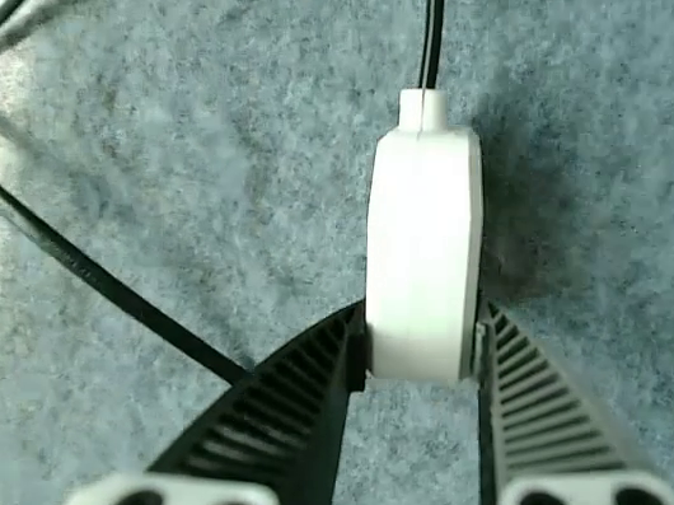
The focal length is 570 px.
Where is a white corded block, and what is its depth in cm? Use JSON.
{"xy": [424, 238], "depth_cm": 11.5}
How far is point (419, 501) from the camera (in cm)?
16.6
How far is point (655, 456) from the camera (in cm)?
15.2
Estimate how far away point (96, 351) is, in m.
0.17
